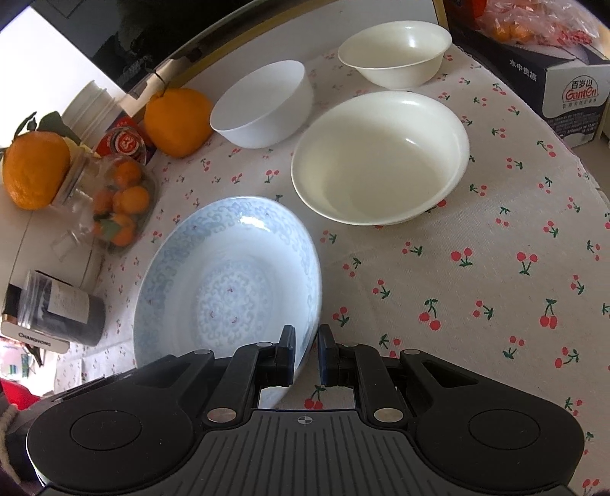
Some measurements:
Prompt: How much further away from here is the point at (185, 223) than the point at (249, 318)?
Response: By about 5 centimeters.

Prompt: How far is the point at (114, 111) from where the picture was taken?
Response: 29 centimeters.

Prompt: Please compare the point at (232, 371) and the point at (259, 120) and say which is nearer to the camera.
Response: Pretty sure it's the point at (232, 371).

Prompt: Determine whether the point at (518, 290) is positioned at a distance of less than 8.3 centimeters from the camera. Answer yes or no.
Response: No.

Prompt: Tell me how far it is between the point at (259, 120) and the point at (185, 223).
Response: Just about 11 centimeters.

